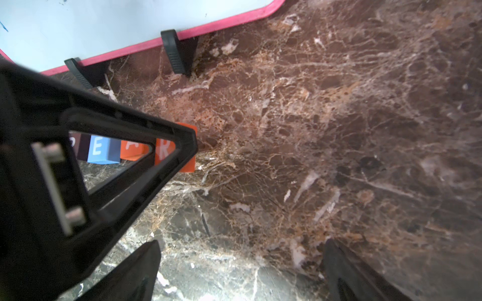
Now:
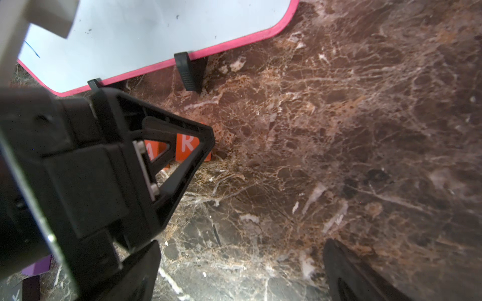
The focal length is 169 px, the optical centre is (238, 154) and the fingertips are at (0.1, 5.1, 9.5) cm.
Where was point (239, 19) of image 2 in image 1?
out of view
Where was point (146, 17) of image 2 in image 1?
out of view
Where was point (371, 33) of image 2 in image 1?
[368, 17]
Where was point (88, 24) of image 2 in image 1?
out of view
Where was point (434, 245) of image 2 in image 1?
[423, 231]
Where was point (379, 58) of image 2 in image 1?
[375, 43]
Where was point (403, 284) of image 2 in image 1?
[391, 270]
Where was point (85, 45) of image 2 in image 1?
[61, 18]
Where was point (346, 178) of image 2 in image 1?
[339, 166]
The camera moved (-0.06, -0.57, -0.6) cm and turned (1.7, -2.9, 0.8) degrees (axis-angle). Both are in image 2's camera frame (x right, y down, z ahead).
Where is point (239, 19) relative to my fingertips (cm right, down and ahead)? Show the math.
Same point in image 1: out of view, so can't triangulate
Estimated depth ≈ 13.3 cm
Right of the camera ≈ 0.1 cm
Down from the camera ≈ -9.9 cm
Offset = (right, down, depth) - fingertips = (0.1, -9.9, 13.3) - (0.1, 5.1, 9.5) = (0.0, -15.0, 3.8) cm
Between the fingers? no
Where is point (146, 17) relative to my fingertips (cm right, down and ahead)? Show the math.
Same point in image 1: out of view, so can't triangulate
Estimated depth ≈ 14.8 cm
Right of the camera ≈ -8.1 cm
Down from the camera ≈ -11.2 cm
Offset = (right, down, depth) - fingertips = (-8.1, -11.2, 14.8) - (0.1, 5.1, 9.5) = (-8.2, -16.3, 5.3) cm
Between the fingers? no
